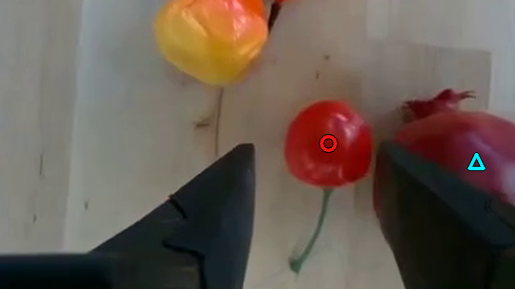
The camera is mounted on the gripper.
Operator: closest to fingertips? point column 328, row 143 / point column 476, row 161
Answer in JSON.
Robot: {"result": "point column 328, row 143"}
